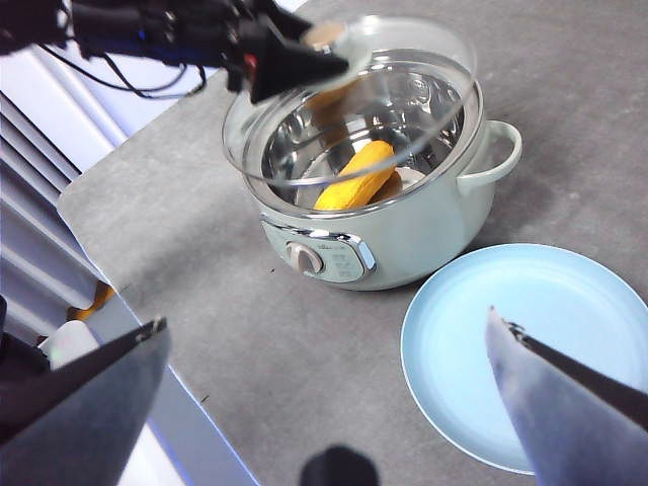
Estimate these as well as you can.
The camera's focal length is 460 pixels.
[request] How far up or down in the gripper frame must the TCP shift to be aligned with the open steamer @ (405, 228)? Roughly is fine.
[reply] 6 cm down
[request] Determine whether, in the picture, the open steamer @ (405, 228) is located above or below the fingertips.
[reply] above
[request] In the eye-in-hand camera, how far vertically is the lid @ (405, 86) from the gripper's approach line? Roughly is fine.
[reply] 5 cm up
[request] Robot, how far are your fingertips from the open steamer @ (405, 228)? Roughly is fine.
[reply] around 26 cm
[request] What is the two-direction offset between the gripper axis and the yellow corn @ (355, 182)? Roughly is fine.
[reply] 2 cm right; 4 cm down
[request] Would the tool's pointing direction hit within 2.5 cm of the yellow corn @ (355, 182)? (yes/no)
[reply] no
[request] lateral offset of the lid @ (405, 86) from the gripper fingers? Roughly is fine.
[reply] 8 cm right
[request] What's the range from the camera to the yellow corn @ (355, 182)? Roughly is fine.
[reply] around 46 cm
